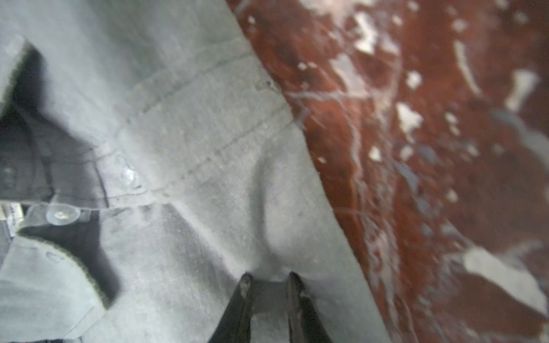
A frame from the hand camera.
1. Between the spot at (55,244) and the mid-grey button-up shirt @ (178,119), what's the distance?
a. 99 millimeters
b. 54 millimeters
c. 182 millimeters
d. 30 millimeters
a
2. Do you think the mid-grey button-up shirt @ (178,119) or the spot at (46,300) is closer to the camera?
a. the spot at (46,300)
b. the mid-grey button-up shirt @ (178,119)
b
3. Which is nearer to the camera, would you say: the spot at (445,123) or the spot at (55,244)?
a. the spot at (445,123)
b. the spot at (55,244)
a
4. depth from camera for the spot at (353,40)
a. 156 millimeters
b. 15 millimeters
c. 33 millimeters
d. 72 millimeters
d
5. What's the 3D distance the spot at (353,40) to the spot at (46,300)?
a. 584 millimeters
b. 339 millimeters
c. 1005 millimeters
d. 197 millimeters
d
